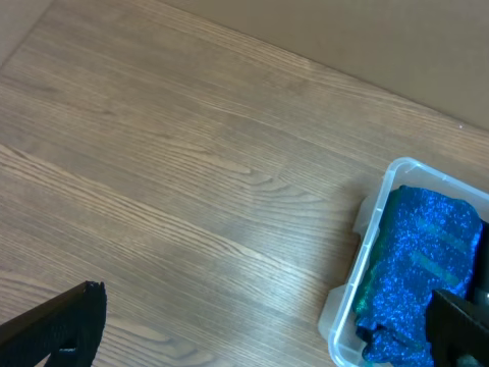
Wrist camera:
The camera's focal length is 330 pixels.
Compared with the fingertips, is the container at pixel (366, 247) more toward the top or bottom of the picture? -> The container at pixel (366, 247) is closer to the top edge than the fingertips.
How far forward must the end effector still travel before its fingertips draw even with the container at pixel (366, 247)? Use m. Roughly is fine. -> Still 0.26 meters.
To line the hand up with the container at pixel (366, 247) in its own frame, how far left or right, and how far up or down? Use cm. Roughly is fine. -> You'd move 13 centimeters right and 18 centimeters down.
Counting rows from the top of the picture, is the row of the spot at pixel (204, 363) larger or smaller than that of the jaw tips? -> The row number is larger for the spot at pixel (204, 363).
